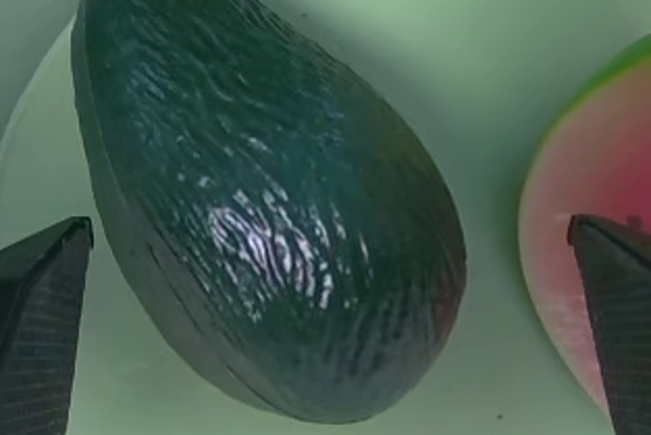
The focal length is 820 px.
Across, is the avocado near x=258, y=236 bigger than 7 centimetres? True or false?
false
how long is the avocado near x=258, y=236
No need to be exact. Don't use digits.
nine centimetres
